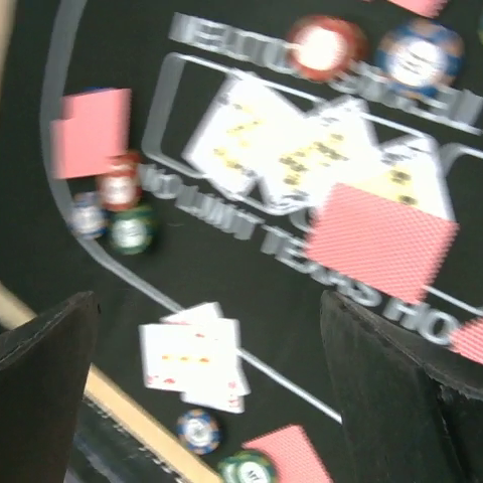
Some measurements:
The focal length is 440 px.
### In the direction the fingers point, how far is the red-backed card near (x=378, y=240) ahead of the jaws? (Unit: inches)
5.3

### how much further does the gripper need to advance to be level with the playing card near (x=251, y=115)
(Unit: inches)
9.4

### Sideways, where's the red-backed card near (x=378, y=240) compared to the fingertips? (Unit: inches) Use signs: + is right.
+4.8

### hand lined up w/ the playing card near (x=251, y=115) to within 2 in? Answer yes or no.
No.

